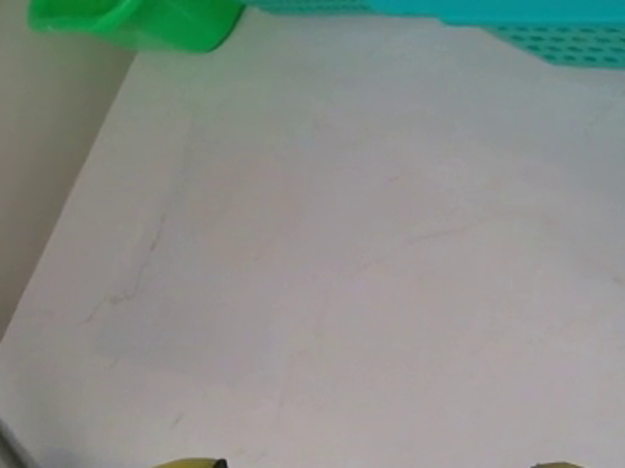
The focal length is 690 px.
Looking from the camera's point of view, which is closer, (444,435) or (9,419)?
(444,435)

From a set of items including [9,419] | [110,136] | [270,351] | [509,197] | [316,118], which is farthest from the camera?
[110,136]

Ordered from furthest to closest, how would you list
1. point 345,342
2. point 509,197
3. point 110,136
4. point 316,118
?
point 110,136 > point 316,118 > point 345,342 > point 509,197

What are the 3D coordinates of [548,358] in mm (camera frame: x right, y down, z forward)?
(101, 53, 286)

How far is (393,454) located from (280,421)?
8.3 cm

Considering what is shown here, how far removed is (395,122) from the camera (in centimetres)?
41.0

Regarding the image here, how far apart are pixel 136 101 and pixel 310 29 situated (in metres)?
0.241

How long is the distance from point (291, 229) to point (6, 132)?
414 millimetres

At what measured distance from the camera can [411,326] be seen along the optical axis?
346 millimetres

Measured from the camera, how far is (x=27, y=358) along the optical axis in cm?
64.3

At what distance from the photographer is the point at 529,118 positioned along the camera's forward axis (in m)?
0.341

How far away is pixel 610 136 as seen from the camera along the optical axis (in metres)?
0.305

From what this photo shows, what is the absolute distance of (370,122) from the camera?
0.426m

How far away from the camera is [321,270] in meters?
0.408

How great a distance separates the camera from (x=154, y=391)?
0.483m

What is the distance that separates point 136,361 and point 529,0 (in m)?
0.387

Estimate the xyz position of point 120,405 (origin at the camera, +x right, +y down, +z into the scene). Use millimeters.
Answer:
(-136, 123, 505)

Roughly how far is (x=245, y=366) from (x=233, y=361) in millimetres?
14

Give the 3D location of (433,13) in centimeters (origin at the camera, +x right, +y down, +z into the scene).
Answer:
(4.6, -8.3, 25.9)

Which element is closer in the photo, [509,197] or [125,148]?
[509,197]

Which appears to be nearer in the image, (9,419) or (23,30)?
(9,419)

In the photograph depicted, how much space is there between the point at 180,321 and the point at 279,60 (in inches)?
8.13

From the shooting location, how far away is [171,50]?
2.141ft
